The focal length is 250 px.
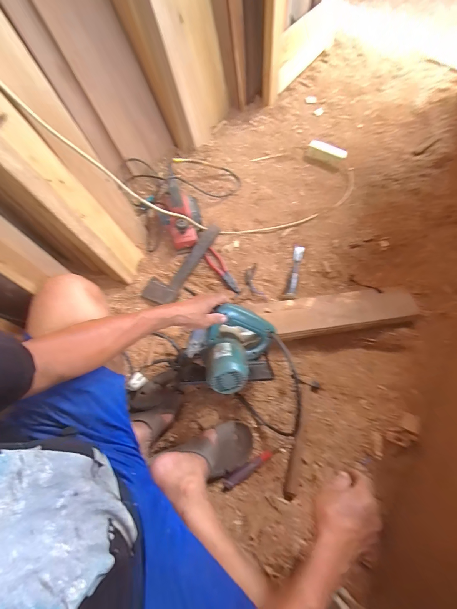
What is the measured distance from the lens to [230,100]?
145.6 cm

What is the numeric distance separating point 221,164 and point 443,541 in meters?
1.268

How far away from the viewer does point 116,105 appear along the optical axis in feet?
2.925

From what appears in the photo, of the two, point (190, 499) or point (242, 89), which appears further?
point (242, 89)

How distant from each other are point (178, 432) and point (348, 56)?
7.768 ft

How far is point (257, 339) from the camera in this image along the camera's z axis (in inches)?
27.12

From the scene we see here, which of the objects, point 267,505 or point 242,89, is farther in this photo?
point 242,89

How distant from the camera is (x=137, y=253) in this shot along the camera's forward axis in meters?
0.832

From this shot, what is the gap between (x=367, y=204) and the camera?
106.3cm

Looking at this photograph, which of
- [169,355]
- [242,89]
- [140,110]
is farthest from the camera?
[242,89]

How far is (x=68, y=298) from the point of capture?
0.462 m

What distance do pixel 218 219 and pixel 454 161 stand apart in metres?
1.117

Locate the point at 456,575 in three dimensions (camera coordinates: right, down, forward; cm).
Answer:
(40.8, 48.7, 47.2)

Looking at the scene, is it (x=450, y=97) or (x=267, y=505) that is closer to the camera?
(x=267, y=505)

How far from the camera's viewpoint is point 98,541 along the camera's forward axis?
0.956 ft

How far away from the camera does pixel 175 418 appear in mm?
668

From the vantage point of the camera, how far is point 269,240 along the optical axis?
36.58 inches

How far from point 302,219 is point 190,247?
1.521ft

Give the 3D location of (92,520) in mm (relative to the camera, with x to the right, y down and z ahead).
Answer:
(-163, 258, 304)

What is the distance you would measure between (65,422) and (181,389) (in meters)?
0.315

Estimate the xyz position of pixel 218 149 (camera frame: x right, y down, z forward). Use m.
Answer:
(-0.047, -0.668, 1.077)

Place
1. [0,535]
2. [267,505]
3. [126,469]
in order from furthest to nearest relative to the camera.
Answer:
1. [267,505]
2. [126,469]
3. [0,535]

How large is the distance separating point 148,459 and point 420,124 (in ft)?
6.087
